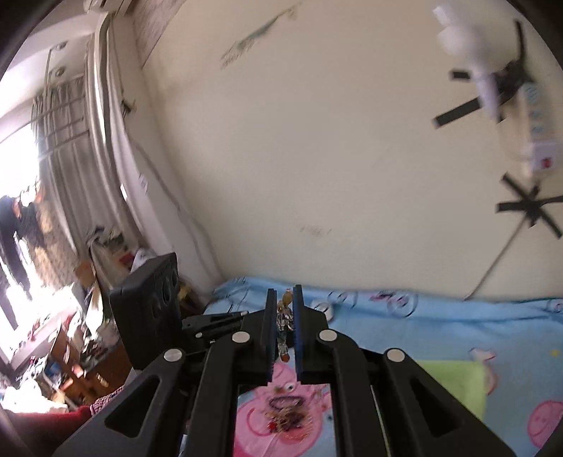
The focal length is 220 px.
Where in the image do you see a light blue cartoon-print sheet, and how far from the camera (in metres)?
[442, 318], 0.346 metres

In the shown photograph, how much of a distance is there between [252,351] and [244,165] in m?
0.553

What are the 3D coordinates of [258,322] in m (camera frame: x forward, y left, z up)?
(0.086, 0.010, -0.039)

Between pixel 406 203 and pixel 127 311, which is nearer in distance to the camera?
pixel 127 311

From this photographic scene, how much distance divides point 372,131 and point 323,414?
515mm

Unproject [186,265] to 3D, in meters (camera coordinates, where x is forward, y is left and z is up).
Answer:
(0.846, 0.395, -0.151)

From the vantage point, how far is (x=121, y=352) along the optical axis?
0.621 meters

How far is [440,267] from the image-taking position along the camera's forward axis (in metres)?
0.359

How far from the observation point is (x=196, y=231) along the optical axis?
0.869 metres

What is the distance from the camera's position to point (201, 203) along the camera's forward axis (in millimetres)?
788

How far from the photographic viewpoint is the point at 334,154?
0.411 meters

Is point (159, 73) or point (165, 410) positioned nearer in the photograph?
point (165, 410)

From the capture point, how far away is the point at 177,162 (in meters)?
0.772

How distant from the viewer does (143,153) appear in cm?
70.3

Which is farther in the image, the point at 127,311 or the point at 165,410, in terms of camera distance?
the point at 127,311

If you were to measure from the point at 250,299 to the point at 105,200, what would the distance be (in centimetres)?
173.2

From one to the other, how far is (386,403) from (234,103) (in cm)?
60.4

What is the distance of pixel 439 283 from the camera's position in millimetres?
372
